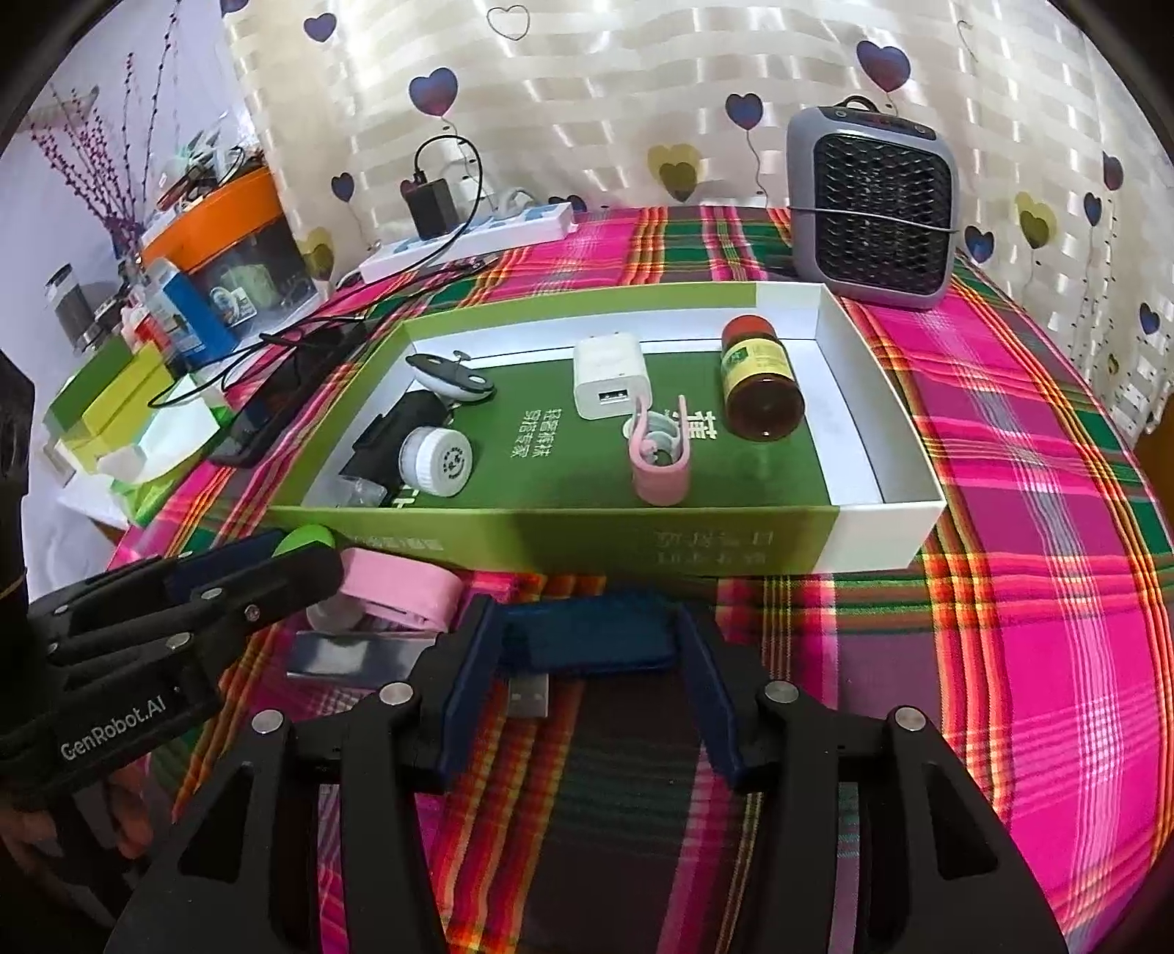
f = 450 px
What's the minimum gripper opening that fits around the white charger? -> 3.1 cm.
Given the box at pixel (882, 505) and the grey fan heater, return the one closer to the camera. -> The box.
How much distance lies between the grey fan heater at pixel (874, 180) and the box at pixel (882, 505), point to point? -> 21.7 cm.
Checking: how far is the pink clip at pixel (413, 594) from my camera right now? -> 13.3 cm.
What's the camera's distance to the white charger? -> 19.2 cm.
